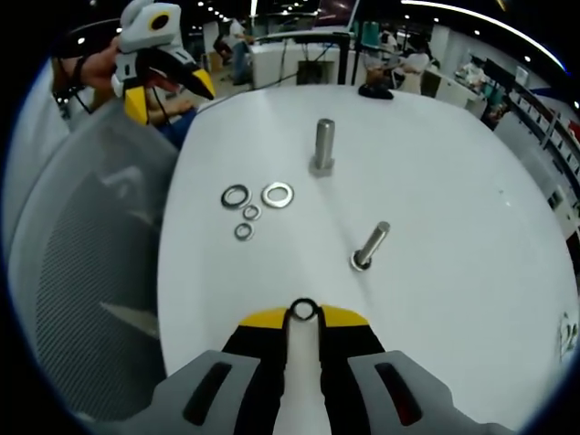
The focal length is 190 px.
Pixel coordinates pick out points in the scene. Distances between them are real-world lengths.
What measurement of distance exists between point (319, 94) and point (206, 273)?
462 mm

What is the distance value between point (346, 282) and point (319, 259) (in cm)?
3.2

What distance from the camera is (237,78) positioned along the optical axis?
283.5cm

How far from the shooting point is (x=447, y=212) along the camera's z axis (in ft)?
0.629

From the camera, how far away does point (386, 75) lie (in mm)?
1462

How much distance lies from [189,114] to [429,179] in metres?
0.765

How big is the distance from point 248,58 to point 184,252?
3.899 metres

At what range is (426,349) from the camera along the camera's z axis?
0.353ft

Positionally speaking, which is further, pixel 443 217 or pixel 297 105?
pixel 297 105

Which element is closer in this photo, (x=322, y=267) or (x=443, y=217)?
(x=322, y=267)

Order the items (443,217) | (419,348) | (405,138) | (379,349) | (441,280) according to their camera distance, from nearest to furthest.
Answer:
(379,349) < (419,348) < (441,280) < (443,217) < (405,138)

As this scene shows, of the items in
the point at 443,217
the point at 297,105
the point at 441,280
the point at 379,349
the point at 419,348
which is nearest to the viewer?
the point at 379,349

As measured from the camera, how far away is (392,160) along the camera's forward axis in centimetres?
24.9

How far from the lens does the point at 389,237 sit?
177 millimetres

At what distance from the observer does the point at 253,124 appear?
1.042 feet

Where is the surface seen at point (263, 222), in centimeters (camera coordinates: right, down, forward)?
(-2.7, 0.5, 19.3)

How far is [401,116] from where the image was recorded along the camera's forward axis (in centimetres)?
35.4

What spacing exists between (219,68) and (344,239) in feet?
17.212

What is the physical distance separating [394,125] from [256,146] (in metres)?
0.278

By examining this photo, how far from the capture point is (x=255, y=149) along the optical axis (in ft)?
0.881

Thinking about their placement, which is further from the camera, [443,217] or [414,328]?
[443,217]

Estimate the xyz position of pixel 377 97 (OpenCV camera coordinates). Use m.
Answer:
(0.232, -0.325, 0.407)

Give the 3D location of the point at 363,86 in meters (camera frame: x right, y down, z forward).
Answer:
(0.193, -0.356, 0.408)
